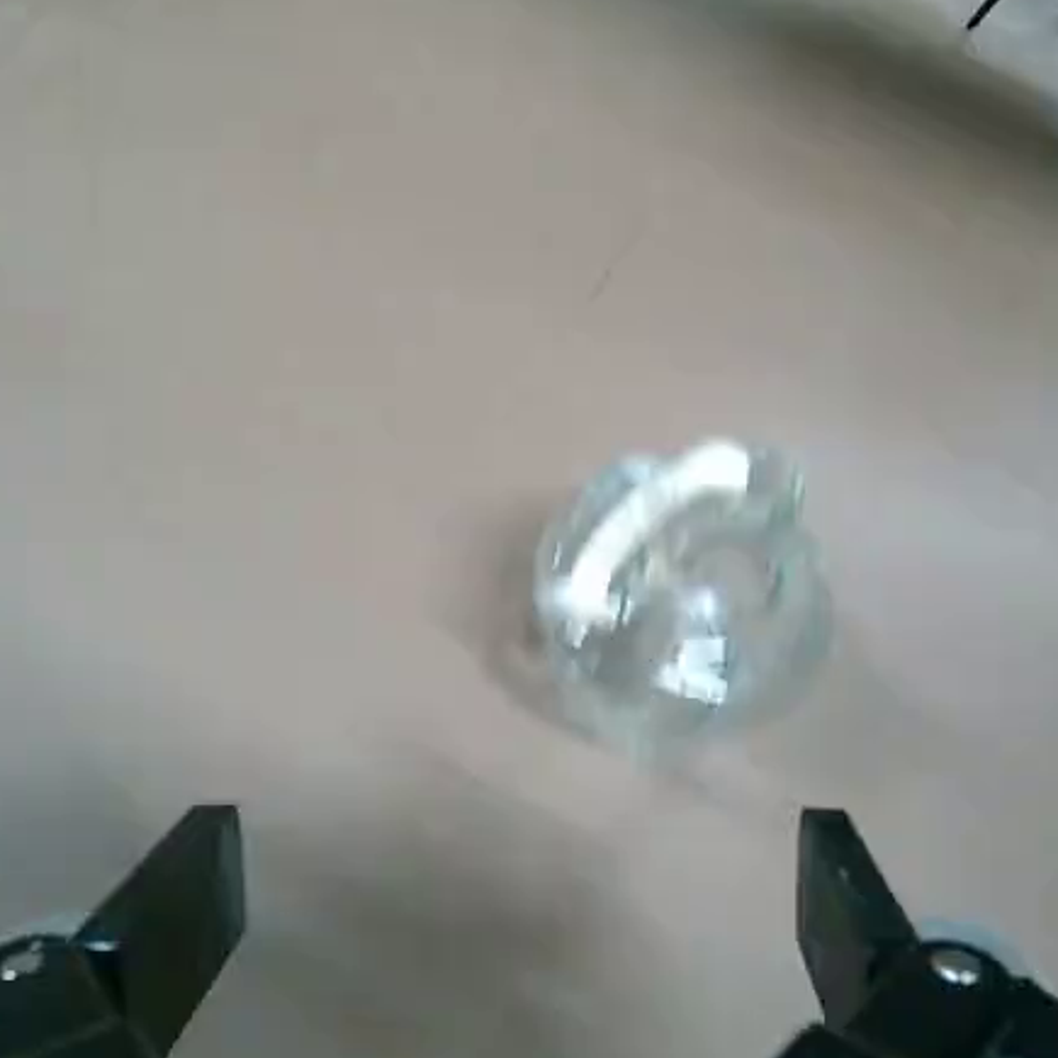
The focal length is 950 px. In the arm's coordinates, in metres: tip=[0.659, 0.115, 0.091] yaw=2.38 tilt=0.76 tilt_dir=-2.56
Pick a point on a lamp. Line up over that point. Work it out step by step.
Lamp: pixel (682, 601)
Going straight down, the gripper lands at: (471, 929)
Offset right in the picture ≈ 0.047 m
Offset up in the picture ≈ 0.078 m
Picture right, in the arm's axes = (cos(yaw), sin(yaw)) = (cos(2.38), sin(2.38)) = (-0.724, 0.690)
Picture up, in the arm's axes = (-sin(yaw), cos(yaw)) = (-0.690, -0.724)
Move = offset right × picture right + offset up × picture up = 0.047 × (-0.724, 0.690) + 0.078 × (-0.690, -0.724) = (-0.088, -0.024) m
Target = tip + move = (0.659, 0.115) + (-0.088, -0.024) = (0.571, 0.091) m
Distance to move = √((-0.088)² + (-0.024)²) = 0.091 m
Already lined up (within 0.02 m)? 0.091 ≥ 0.02, so no
